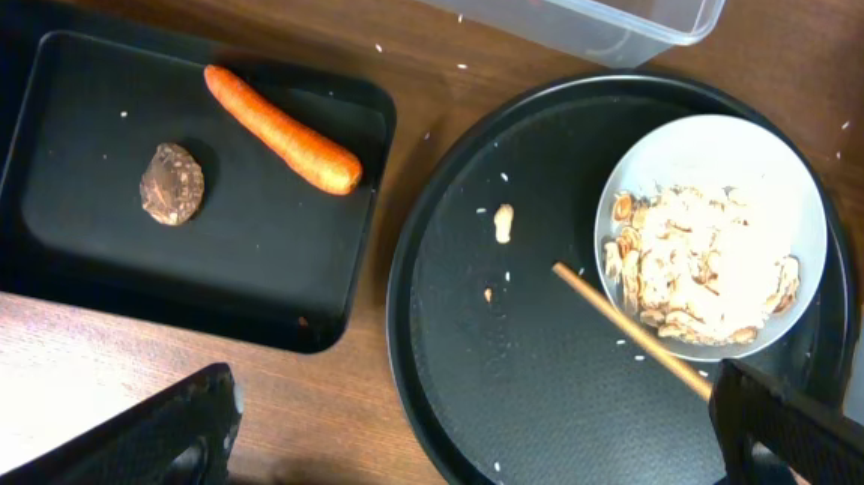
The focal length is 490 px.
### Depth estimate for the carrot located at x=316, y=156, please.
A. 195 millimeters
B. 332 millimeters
B

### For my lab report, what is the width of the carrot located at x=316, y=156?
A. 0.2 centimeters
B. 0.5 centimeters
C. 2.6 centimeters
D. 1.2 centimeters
C

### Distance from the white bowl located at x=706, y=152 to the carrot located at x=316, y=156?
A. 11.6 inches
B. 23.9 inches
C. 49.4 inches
A

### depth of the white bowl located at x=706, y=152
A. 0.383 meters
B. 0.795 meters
A

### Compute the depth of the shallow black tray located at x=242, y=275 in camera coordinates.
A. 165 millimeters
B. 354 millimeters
B

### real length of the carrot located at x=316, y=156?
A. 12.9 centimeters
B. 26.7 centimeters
A

